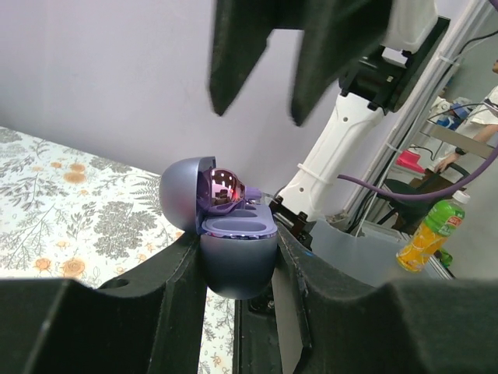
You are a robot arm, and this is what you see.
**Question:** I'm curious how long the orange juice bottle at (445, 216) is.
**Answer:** About 21.9 cm.

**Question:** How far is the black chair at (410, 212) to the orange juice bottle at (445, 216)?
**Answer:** About 132.8 cm.

